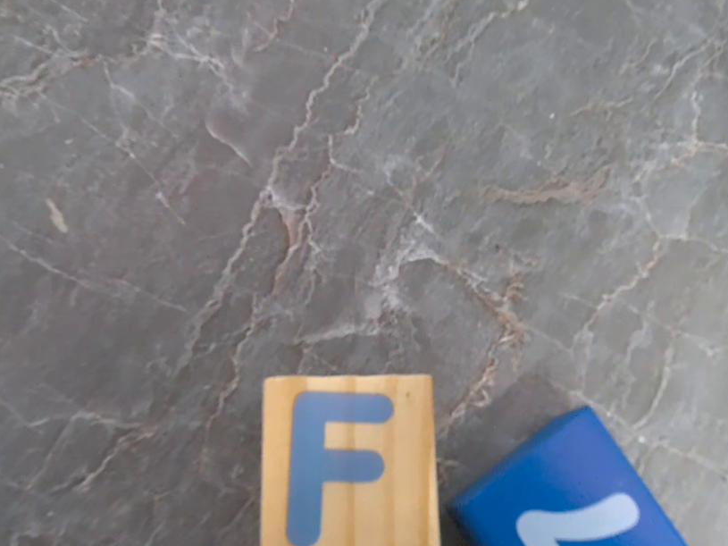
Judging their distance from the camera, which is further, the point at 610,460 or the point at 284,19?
the point at 284,19

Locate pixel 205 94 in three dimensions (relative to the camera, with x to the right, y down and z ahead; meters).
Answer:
(-0.035, -0.036, 0.137)

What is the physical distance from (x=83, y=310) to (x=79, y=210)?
0.80 inches

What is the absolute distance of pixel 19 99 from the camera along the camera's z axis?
13.4 centimetres

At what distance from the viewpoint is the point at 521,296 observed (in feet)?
0.411

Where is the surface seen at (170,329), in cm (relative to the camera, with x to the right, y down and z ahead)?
(-3.8, 1.1, 11.9)

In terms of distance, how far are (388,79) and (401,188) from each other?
0.084 ft

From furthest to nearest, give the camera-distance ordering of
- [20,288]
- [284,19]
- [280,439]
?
[284,19]
[20,288]
[280,439]

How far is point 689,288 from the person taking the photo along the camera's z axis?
0.421 ft

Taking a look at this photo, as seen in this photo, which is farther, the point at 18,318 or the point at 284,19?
the point at 284,19

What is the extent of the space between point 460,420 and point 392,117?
0.065m

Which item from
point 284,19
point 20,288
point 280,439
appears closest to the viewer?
point 280,439

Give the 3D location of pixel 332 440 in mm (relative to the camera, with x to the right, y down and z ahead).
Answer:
(-5, 27, 99)

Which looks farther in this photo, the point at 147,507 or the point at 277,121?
the point at 277,121

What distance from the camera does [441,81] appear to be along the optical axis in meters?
0.142

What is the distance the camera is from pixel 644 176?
13.7 centimetres

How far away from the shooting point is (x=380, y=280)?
0.409ft

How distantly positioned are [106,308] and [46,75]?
53 mm

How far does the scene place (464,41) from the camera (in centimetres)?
14.6

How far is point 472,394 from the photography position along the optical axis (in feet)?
0.386

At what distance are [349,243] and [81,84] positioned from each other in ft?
0.221

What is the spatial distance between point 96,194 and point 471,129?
0.268ft

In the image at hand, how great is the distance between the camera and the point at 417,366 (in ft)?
0.390
